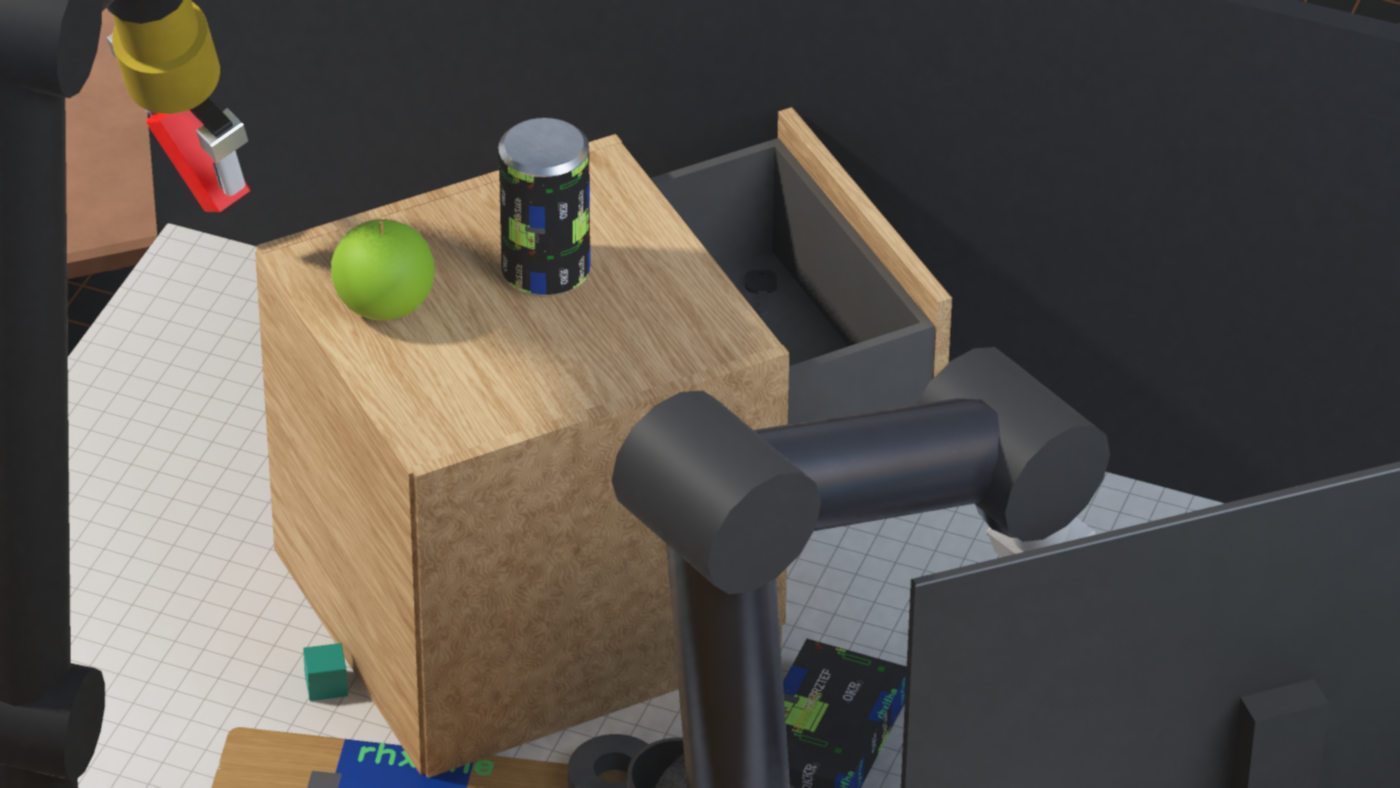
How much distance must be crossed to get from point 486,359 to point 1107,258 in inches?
20.80

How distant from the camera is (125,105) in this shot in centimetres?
473.9

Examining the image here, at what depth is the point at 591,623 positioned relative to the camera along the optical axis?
381.3 cm

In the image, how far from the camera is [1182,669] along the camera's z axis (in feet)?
11.39

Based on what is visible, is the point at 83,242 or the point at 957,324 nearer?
the point at 957,324

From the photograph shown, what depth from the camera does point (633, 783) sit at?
3.71 m

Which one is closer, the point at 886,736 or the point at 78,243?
the point at 886,736

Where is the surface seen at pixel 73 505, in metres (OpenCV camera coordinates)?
(-0.496, 0.088, 4.056)

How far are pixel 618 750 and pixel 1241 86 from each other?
0.68 meters

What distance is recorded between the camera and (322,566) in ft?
12.82

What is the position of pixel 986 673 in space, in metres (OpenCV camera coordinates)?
(0.191, 0.186, 3.406)

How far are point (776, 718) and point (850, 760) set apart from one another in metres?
0.36

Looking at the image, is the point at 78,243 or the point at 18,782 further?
the point at 78,243

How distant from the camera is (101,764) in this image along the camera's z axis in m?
3.84

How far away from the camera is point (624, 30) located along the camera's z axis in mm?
3993

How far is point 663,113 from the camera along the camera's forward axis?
4032 mm

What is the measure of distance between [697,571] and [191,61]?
604 mm
